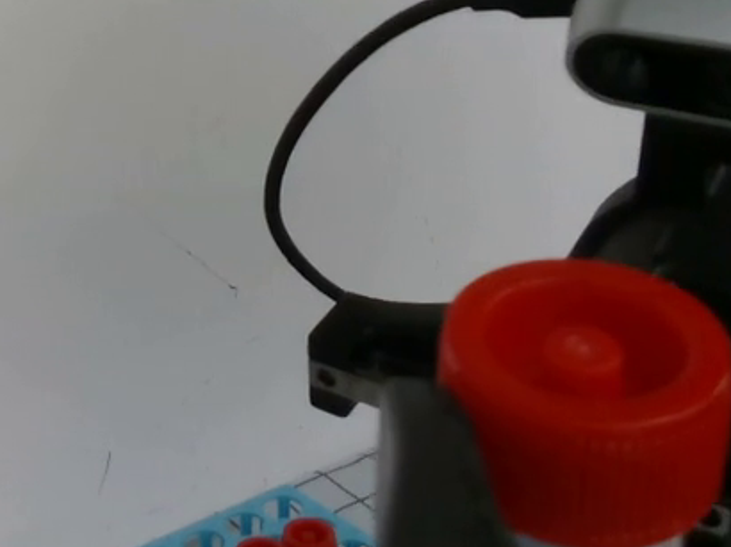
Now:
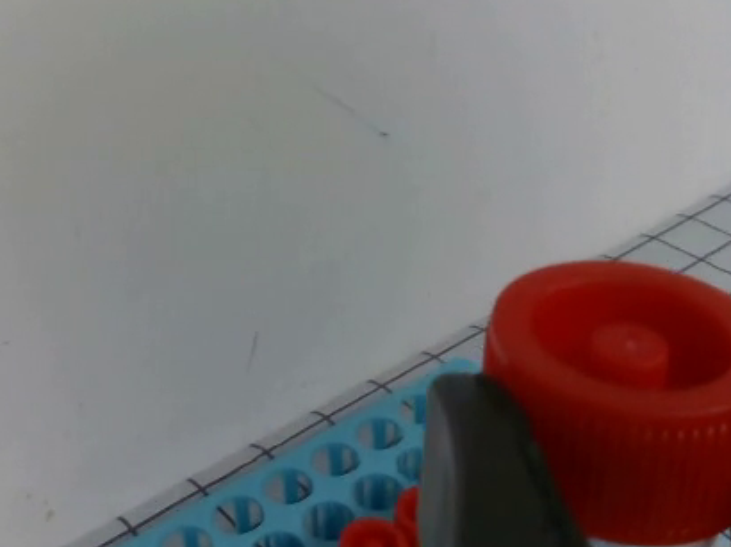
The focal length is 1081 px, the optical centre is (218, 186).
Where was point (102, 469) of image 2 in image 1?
out of view
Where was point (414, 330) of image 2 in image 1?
[255, 455]
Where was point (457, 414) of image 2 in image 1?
on the gripper
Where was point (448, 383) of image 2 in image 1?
on the gripper
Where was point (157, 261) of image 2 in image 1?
[16, 361]
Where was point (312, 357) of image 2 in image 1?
[158, 469]
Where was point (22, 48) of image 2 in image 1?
out of view
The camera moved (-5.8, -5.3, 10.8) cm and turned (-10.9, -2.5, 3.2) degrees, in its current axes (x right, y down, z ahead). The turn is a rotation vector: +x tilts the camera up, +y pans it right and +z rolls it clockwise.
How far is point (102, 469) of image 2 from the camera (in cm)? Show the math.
In image 1: out of view, so can't triangulate
Estimated depth ~ 59.0 cm
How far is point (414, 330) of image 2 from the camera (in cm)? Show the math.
In image 1: (255, 455)
Lens distortion: small
Without the rotation = (255, 455) rotated by (10.9, 2.5, -3.2) degrees = (310, 241)
Disparity in x = 310 - 414 = -104 px
Pixels from centre = 310 - 218 = 92 px
Depth = (focal length * move right - pixels from centre * move ahead) / disparity = (1081 * (-5.8) - 92 * 10.8) / (-104) = (-6269.8 - 993.6) / (-104) = -7263.4 / (-104) = 69.8 cm
